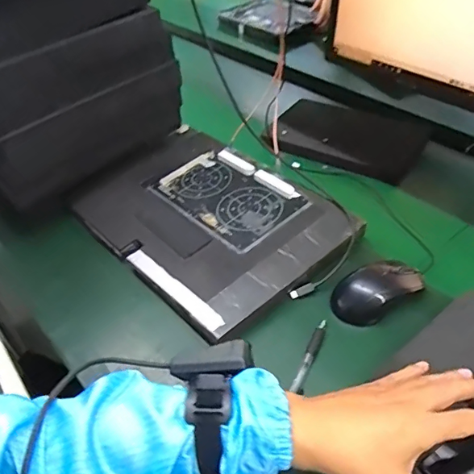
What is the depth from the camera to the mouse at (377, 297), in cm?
55.1
